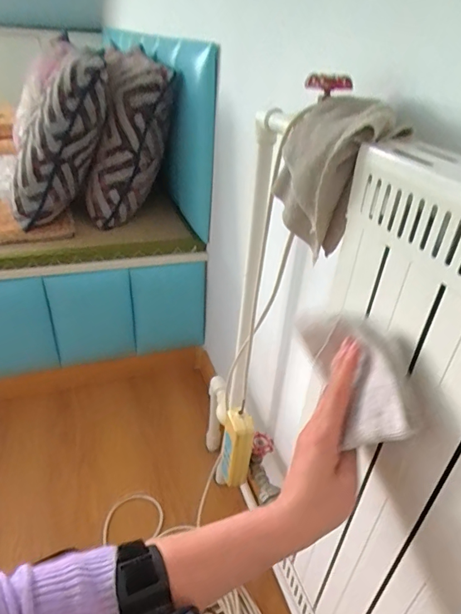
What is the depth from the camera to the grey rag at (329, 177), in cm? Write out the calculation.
Opposite edges: (375, 99), (289, 231)
Actual span across the view ≈ 16.3 cm
Span in pixels = √((375 − 289)² + (231 − 99)²) = 158 px
Focal length ≈ 430 px
Depth = focal length × actual span ÷ span in pixels = 430 × 16.3 ÷ 158 = 44.4 cm
